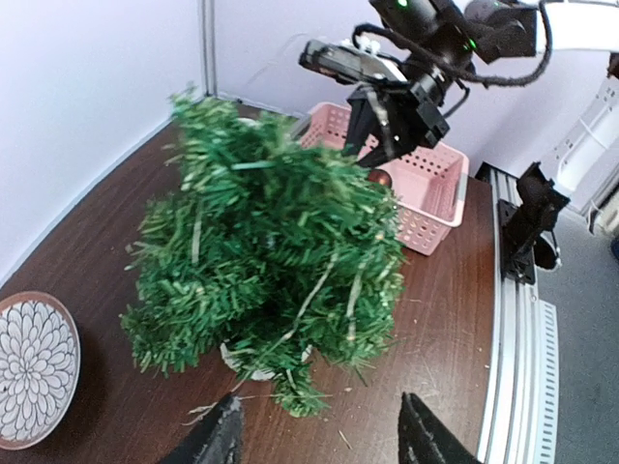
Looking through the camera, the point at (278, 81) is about 0.710 meters away.
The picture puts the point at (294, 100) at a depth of 0.735 meters.
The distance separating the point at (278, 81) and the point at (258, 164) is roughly 0.668 meters.
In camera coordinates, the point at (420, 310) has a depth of 0.420 meters.
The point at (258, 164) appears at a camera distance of 0.144 meters.
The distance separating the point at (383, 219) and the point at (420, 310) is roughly 0.249 meters.
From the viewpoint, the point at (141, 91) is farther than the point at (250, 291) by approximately 0.355 meters.
